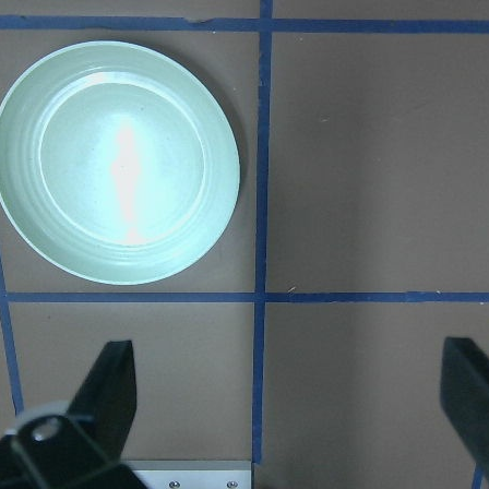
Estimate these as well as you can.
Q1. How much should the hand move in the plane normal to the approach direction to point right at the pale mint-green plate at x=115, y=162? Reply in plain English.
A1. Aiming the tool tip at the pale mint-green plate at x=115, y=162 without moving forward requires 131 mm to the left and 35 mm up.

Q2. Would a 400 mm advance of the TCP along its approach vector fall short of the pale mint-green plate at x=115, y=162?
A2. No.

